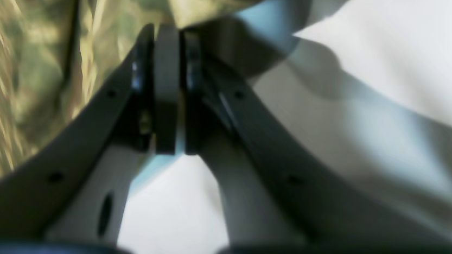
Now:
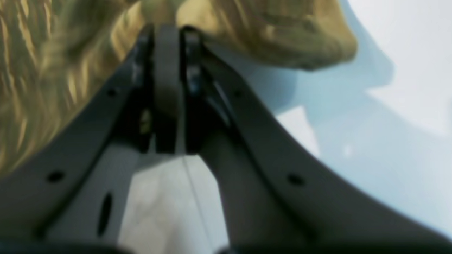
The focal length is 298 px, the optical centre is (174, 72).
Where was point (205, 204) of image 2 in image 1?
[127, 230]
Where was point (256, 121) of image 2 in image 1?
on the gripper
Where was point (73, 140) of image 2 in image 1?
on the gripper
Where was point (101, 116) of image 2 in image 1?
on the gripper
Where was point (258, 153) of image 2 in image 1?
on the gripper
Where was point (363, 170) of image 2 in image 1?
hidden
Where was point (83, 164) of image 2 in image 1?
on the gripper
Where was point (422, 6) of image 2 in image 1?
out of view
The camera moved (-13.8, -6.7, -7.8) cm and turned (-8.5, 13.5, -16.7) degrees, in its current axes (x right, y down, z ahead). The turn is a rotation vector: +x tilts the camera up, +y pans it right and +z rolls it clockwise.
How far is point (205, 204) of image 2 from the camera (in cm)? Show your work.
Same point in image 1: (127, 230)
Lens distortion: small
With the camera's turn undone = (127, 230) rotated by (8.5, -13.5, 16.7) degrees = (18, 158)
Parallax in x = 18 - 205 = -187 px
Pixels from centre = 18 - 174 = -156 px
Depth = (focal length * move right - pixels from centre * move ahead) / parallax = (298 * (-13.8) - (-156) * (-7.8)) / (-187) = (-4112.4 - 1216.8) / (-187) = -5329.2 / (-187) = 28.5 cm
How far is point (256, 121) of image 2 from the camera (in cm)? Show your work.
Same point in image 1: it moves with the camera, so can't triangulate
Depth by eye ≈ 7.2 cm
